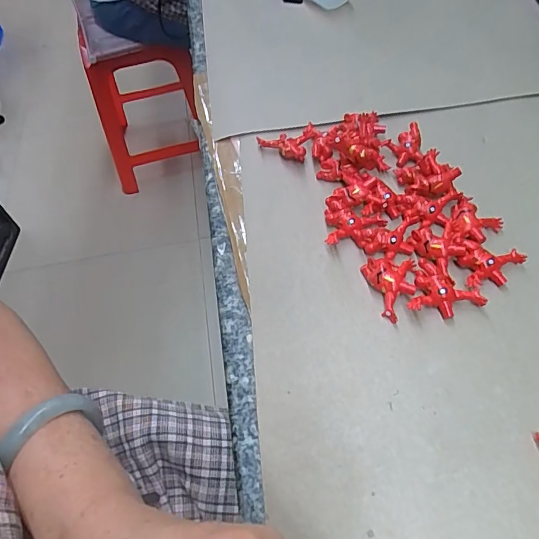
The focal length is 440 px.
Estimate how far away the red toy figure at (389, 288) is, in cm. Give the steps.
Edges: (390, 259), (391, 322)
Physical span ≈ 4.4 cm
Span in pixels = √((391 − 390)² + (322 − 259)²) = 63 px
Depth = focal length × physical span ÷ span in pixels = 440 × 4.4 ÷ 63 = 30.7 cm
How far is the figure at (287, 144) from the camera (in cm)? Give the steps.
Edges: (260, 147), (320, 132)
Physical span ≈ 5.5 cm
Span in pixels = √((320 − 260)² + (147 − 132)²) = 62 px
Depth = focal length × physical span ÷ span in pixels = 440 × 5.5 ÷ 62 = 39.0 cm
